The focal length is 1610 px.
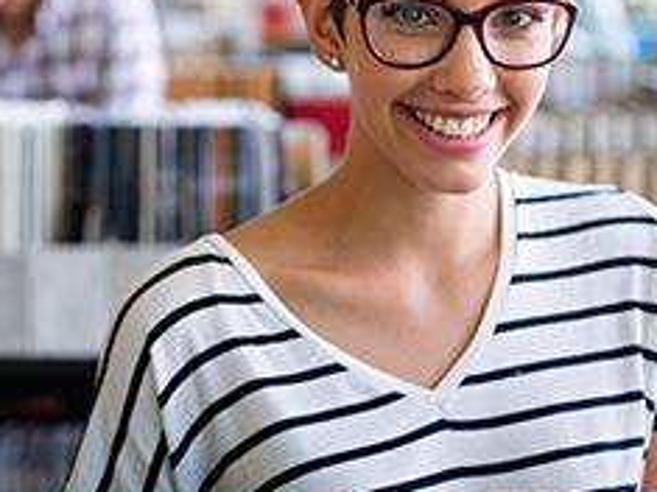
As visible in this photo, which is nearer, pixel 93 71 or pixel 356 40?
pixel 356 40

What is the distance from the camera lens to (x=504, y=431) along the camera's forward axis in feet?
3.84

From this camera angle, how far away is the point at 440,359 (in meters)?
1.19

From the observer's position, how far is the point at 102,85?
3.54 meters

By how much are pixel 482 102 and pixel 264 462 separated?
11.6 inches

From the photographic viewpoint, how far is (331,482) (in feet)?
3.71

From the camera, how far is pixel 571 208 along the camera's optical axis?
4.24ft

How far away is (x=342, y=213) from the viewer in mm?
1226

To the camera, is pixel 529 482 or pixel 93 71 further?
pixel 93 71

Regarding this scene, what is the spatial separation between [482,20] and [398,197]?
0.17 meters

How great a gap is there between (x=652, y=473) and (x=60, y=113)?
180cm

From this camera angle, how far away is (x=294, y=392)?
1.15 m

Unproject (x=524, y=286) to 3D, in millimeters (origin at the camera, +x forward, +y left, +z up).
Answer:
(1228, -149, -30)

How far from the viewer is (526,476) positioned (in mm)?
1166

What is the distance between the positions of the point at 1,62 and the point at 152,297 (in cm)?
249

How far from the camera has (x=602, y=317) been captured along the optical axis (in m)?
1.24

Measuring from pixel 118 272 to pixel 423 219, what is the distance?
5.34 ft

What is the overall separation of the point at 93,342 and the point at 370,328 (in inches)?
65.9

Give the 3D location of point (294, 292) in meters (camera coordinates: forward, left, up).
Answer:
(1.19, 0.02, -0.03)

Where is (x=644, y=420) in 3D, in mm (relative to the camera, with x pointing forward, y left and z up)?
(1225, -237, -131)

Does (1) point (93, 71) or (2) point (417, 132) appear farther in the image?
(1) point (93, 71)
